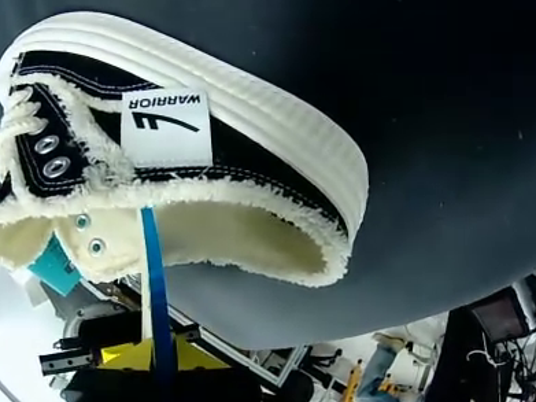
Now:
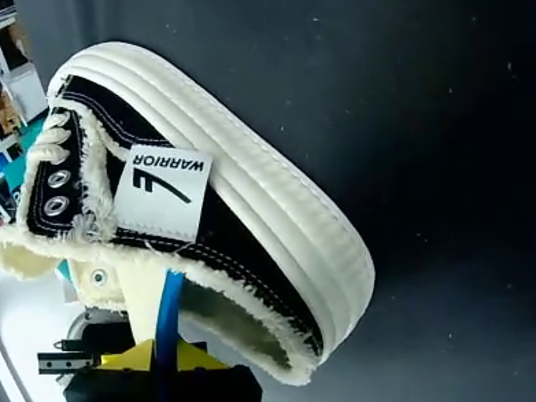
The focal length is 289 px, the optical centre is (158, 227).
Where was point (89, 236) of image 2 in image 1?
[109, 181]
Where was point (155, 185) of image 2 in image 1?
[160, 123]
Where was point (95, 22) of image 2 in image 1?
[33, 2]
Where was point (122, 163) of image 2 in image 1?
[113, 113]
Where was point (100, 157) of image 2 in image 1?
[87, 113]
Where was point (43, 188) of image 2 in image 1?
[33, 156]
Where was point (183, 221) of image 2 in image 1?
[198, 148]
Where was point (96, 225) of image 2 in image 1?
[112, 170]
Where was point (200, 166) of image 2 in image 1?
[197, 98]
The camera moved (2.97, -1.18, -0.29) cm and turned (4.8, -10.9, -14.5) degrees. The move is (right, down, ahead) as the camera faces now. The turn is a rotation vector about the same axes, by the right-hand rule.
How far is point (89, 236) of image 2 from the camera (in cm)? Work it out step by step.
Same point in image 1: (109, 181)
Lens distortion: small
Without the rotation = (109, 181) rotated by (-4.8, 10.9, 14.5) degrees = (174, 202)
Parallax in x = 174 - 89 = 85 px
Pixels from centre = 174 - 158 = 16 px
Depth = (focal length * move right - pixels from centre * move ahead) / parallax = (289 * 2.97 - 16 * (-0.29)) / 85 = (858.33 - (-4.64)) / 85 = 862.97 / 85 = 10.2 cm
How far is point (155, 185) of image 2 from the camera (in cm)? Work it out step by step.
Same point in image 1: (160, 123)
Lens distortion: too large to triangulate
Depth ~ 10.7 cm
